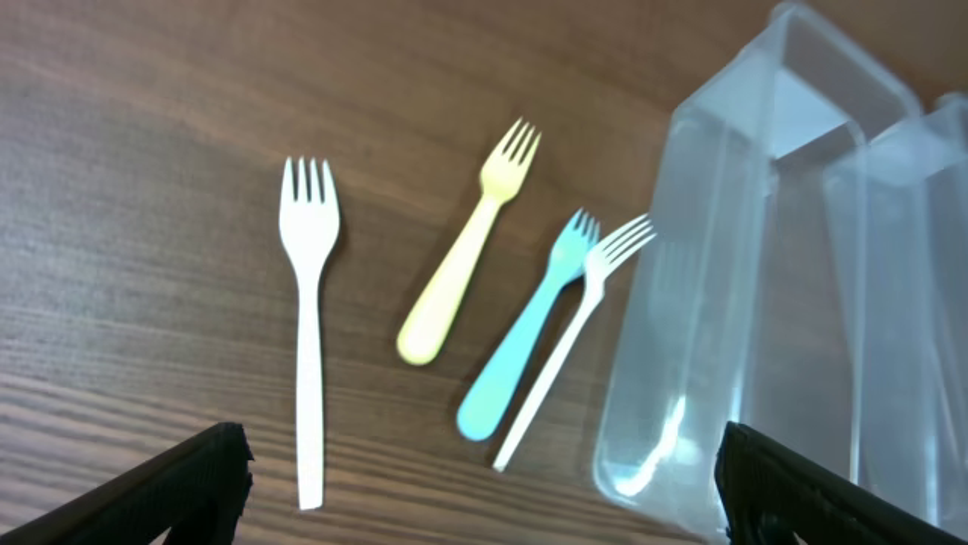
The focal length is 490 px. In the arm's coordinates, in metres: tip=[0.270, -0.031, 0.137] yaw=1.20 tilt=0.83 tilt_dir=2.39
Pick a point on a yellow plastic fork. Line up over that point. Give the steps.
Yellow plastic fork: pixel (428, 323)
Where the gripper would land: (358, 432)
Offset right in the image ≈ 0.030 m
Offset up in the image ≈ 0.053 m
Image right, in the arm's axes = (cos(yaw), sin(yaw)) = (cos(1.20), sin(1.20)) = (0.362, 0.932)
Image up, in the arm's axes = (-sin(yaw), cos(yaw)) = (-0.932, 0.362)
Move = offset right × image right + offset up × image up = 0.030 × (0.362, 0.932) + 0.053 × (-0.932, 0.362) = (-0.039, 0.047) m
New position = tip + move = (0.270, -0.031) + (-0.039, 0.047) = (0.231, 0.016) m
Length of the move = √((-0.039)² + 0.047²) = 0.061 m
Lined up before moving (within 0.02 m)? 0.061 ≥ 0.02, so no
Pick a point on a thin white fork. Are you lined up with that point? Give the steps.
Thin white fork: pixel (623, 242)
Where the gripper would land: (358, 432)
Offset right in the image ≈ 0.155 m
Offset up in the image ≈ 0.115 m
Image right, in the arm's axes = (cos(yaw), sin(yaw)) = (cos(1.20), sin(1.20)) = (0.362, 0.932)
Image up, in the arm's axes = (-sin(yaw), cos(yaw)) = (-0.932, 0.362)
Move = offset right × image right + offset up × image up = 0.155 × (0.362, 0.932) + 0.115 × (-0.932, 0.362) = (-0.051, 0.186) m
New position = tip + move = (0.270, -0.031) + (-0.051, 0.186) = (0.219, 0.155) m
Length of the move = √((-0.051)² + 0.186²) = 0.193 m
Lined up (within 0.02 m)? 0.193 ≥ 0.02, so no
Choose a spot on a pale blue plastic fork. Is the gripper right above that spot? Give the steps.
Pale blue plastic fork: pixel (486, 403)
Where the gripper would land: (358, 432)
Offset right in the image ≈ 0.063 m
Offset up in the image ≈ 0.015 m
Image right, in the arm's axes = (cos(yaw), sin(yaw)) = (cos(1.20), sin(1.20)) = (0.362, 0.932)
Image up, in the arm's axes = (-sin(yaw), cos(yaw)) = (-0.932, 0.362)
Move = offset right × image right + offset up × image up = 0.063 × (0.362, 0.932) + 0.015 × (-0.932, 0.362) = (0.009, 0.064) m
New position = tip + move = (0.270, -0.031) + (0.009, 0.064) = (0.279, 0.033) m
Length of the move = √(0.009² + 0.064²) = 0.065 m
Lined up (within 0.02 m)? 0.065 ≥ 0.02, so no
